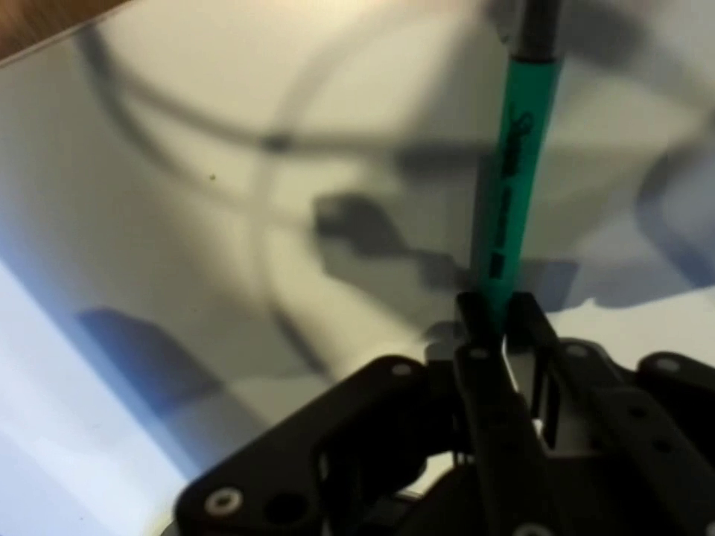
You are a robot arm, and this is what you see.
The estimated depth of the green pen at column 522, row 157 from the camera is 12.8 cm.
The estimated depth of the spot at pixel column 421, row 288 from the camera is 16.8 cm.
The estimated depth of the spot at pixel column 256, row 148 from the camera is 14.4 cm.
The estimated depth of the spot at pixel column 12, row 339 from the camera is 19.1 cm.
